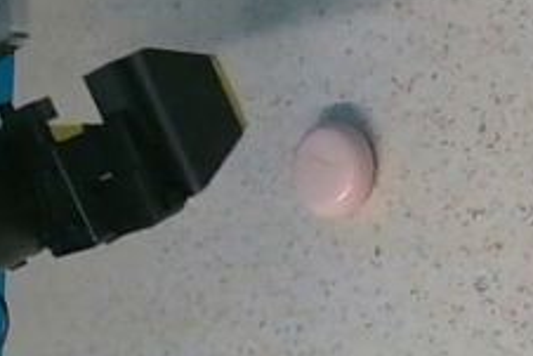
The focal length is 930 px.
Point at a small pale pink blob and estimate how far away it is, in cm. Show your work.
Pixel: (331, 161)
Edges: (334, 123), (334, 218)
Apparent span = 218 − 123 = 95 px
Real span ≈ 4.7 cm
Depth = focal length × real span ÷ apparent span = 930 × 4.7 ÷ 95 = 46.0 cm
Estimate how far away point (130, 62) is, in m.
0.349
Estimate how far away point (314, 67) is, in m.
0.508
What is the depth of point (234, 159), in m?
0.548
